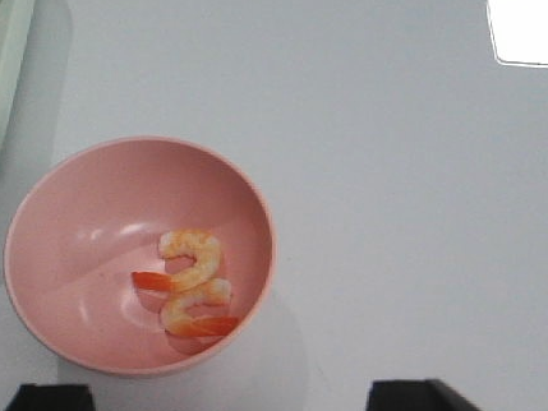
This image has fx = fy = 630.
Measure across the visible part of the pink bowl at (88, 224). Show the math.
Physical size ≈ 13.4 cm
Edge pixels: (4, 255), (274, 255)
Apparent size = 274 − 4 = 270 px
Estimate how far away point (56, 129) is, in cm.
42.5
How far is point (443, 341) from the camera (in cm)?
35.4
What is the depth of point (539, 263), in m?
0.38
